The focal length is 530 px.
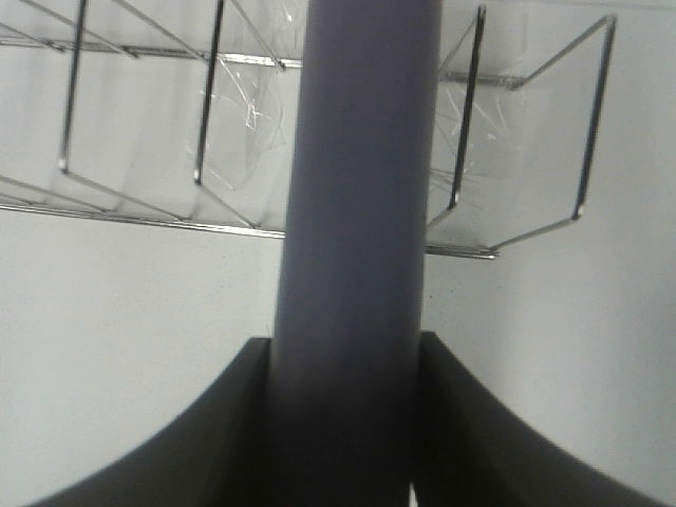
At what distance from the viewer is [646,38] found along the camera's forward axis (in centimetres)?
24.6

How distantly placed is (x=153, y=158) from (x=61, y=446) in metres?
0.15

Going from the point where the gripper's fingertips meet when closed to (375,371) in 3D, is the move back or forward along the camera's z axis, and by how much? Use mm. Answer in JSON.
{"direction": "back", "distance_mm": 24}

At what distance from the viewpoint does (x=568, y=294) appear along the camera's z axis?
24.7 cm

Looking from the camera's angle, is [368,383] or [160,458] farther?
[368,383]

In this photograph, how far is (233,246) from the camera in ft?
0.86

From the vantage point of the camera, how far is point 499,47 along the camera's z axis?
25.1 centimetres

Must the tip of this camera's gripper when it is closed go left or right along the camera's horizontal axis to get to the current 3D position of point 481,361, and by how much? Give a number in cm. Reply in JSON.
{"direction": "right", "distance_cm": 6.7}

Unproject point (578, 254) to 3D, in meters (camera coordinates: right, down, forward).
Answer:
(0.112, 0.009, 0.247)

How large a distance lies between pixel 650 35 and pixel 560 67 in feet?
0.14

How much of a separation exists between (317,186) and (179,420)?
4.7 cm

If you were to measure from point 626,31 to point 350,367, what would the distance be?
23.2 cm

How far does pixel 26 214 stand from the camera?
270 mm

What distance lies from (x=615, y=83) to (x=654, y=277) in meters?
0.09

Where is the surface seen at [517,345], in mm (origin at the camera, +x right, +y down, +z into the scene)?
(84, 52, 249)

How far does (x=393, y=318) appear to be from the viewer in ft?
0.33

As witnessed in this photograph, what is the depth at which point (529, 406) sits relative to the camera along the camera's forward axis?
24.8 centimetres

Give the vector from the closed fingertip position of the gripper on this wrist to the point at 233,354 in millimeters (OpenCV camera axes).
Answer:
(-51, 28, 140)

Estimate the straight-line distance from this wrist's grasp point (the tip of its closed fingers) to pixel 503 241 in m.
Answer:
0.15

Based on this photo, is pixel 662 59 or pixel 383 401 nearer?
pixel 383 401

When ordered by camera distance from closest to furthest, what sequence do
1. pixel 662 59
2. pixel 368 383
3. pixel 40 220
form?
pixel 368 383 < pixel 662 59 < pixel 40 220

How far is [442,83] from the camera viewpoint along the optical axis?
0.25 m

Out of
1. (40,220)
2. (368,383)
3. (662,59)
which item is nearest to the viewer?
(368,383)

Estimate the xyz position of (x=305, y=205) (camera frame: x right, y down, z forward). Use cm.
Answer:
(-0.6, -0.6, 10.1)

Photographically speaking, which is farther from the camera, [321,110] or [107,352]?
[107,352]

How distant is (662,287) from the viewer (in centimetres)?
24.4

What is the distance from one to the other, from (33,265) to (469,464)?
260 mm
